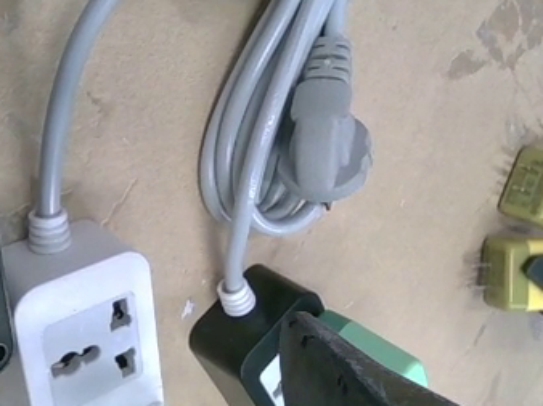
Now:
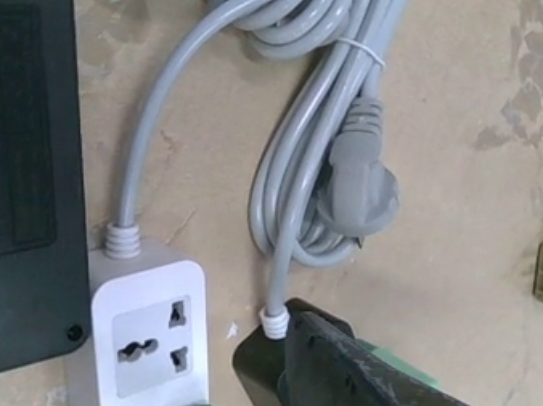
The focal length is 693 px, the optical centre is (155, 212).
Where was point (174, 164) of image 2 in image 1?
[106, 130]
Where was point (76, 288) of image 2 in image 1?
out of view
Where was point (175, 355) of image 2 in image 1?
[121, 358]
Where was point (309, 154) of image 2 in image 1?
[266, 107]
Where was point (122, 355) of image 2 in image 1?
[58, 368]
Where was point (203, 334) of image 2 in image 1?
[152, 330]
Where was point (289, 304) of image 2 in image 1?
[251, 275]
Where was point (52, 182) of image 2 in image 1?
out of view
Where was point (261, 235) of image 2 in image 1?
[214, 202]
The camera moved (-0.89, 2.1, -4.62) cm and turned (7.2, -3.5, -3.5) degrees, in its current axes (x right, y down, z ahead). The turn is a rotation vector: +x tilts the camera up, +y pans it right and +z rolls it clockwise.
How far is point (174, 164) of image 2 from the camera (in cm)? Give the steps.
In image 1: (106, 130)
Lens distortion: small
Without the rotation = (106, 130) rotated by (-7.2, 3.5, 3.5) degrees = (151, 216)
Disparity in y = 216 - 164 = 52 px
Pixels from centre = 216 - 212 = 4 px
Depth = (focal length * move down - pixels from centre * move ahead) / disparity = (693 * 2.1 - 4 * (-4.62)) / 52 = (1455.3 - (-18.48)) / 52 = 1473.78 / 52 = 28.3 cm
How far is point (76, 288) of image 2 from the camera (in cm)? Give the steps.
In image 1: out of view, so can't triangulate
Depth by eye ~ 23.6 cm
